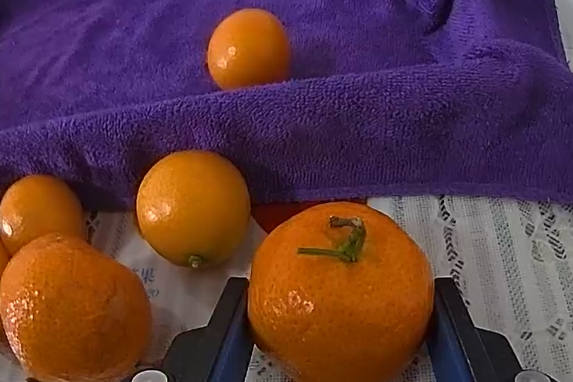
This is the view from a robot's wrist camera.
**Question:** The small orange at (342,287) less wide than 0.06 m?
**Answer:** yes

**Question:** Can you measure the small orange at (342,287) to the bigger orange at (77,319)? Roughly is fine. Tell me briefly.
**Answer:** Roughly 0.06 m in a straight line.

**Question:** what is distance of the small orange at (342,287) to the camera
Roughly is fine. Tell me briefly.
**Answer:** 0.10 m from the camera.

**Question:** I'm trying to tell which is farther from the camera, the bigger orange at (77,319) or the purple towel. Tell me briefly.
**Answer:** The purple towel is the more distant one.

